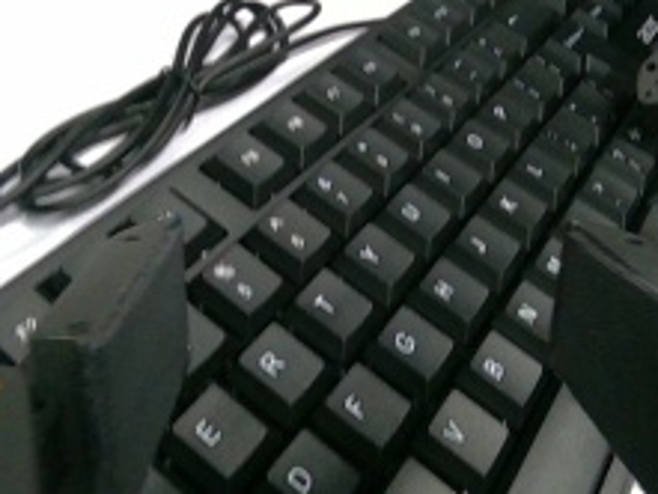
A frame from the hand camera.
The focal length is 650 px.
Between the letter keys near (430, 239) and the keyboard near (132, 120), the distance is 94 millimetres.
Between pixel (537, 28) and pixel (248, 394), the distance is 178 millimetres.
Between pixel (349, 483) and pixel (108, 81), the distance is 146 millimetres.
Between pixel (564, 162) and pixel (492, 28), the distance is 65 millimetres.
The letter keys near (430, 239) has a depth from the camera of 163 millimetres.
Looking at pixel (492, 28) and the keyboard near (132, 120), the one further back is pixel (492, 28).
